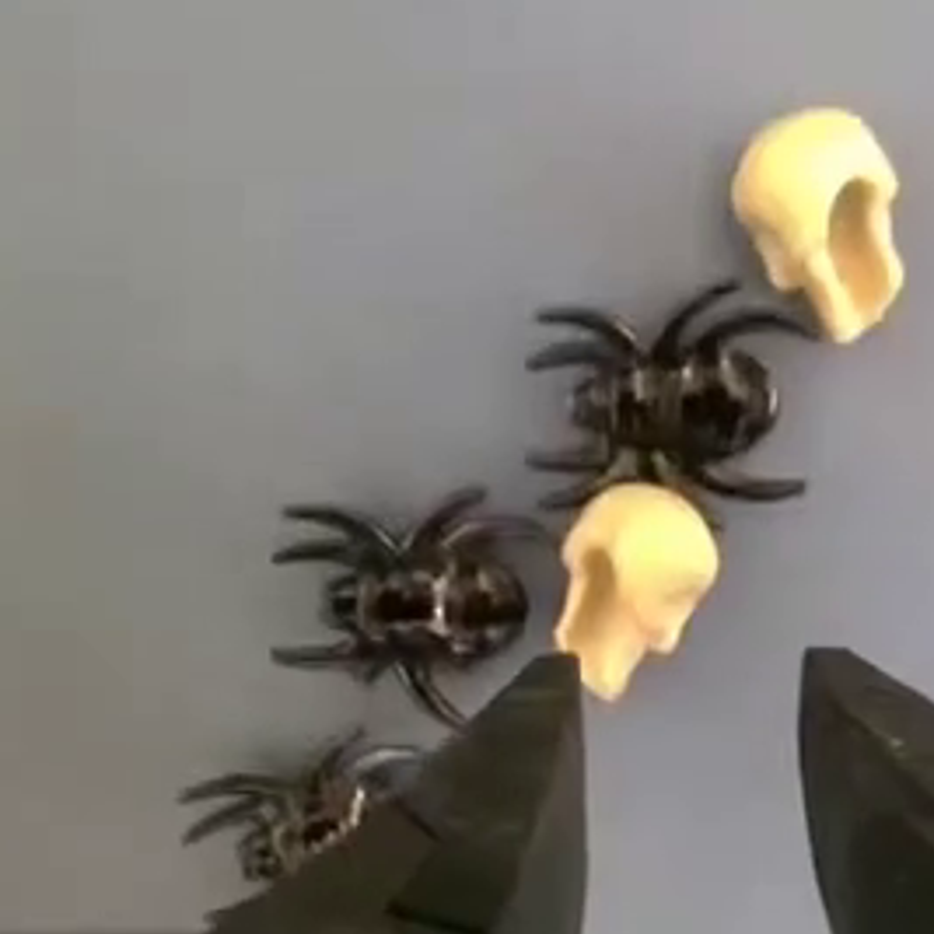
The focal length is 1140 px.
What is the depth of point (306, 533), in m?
0.132
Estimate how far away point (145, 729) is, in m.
0.134
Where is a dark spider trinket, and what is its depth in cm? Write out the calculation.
Pixel: (421, 599)
Edges: (295, 544), (522, 627)
Apparent size = sqrt((522 - 295)^2 + (627 - 544)^2) = 242 px
True size: about 2.8 cm
Distance = focal length * true size / apparent size = 1140 * 2.8 / 242 = 13.2 cm
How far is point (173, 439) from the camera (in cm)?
12.8
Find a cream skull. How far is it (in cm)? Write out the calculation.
Pixel: (816, 183)
Edges: (779, 120), (879, 320)
Apparent size = sqrt((879 - 779)^2 + (320 - 120)^2) = 224 px
True size: about 2.4 cm
Distance = focal length * true size / apparent size = 1140 * 2.4 / 224 = 12.2 cm
